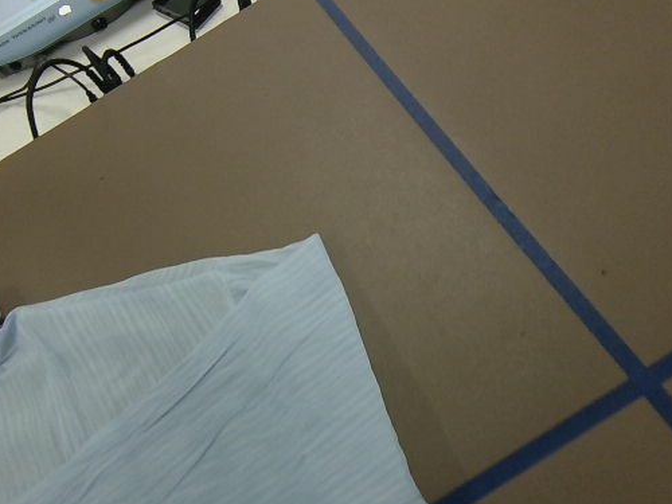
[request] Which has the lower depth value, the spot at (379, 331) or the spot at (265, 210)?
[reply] I'd say the spot at (379, 331).
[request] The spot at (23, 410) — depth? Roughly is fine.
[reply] The camera is 39 centimeters from the spot at (23, 410).
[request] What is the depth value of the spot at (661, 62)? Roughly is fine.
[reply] I'd say 39 centimeters.
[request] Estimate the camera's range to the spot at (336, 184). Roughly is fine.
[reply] I'd estimate 41 centimeters.
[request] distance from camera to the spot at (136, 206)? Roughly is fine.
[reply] Approximately 45 centimeters.
